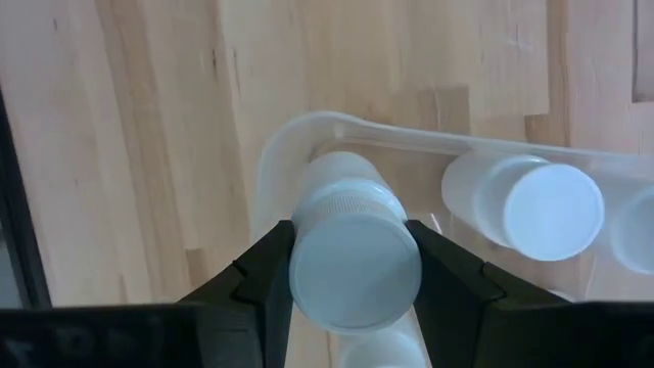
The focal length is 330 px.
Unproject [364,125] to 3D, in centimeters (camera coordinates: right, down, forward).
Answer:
(2.2, -3.2, 18.9)

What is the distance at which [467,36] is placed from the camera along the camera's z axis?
6.96 inches

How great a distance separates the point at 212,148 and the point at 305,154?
2.18 inches

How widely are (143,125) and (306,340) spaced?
168 mm

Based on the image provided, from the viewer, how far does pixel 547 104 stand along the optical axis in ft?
0.593

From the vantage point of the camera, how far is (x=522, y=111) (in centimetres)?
18.2

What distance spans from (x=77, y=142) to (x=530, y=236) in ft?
0.795

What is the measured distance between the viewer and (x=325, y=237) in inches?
3.22

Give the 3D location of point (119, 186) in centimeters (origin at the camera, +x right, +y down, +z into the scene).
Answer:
(-12.7, 0.3, 20.4)

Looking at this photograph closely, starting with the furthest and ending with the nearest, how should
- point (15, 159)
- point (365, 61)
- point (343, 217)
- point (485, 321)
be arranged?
point (15, 159) → point (365, 61) → point (343, 217) → point (485, 321)

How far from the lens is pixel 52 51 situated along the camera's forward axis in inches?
7.48

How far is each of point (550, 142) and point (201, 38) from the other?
0.204m

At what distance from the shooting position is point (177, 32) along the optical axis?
186 millimetres

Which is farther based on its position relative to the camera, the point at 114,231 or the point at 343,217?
the point at 114,231

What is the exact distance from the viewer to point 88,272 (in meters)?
0.218

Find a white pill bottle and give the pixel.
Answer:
(341,204)

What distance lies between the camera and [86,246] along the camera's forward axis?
0.214 meters

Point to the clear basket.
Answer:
(429, 138)

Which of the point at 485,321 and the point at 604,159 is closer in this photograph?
the point at 485,321
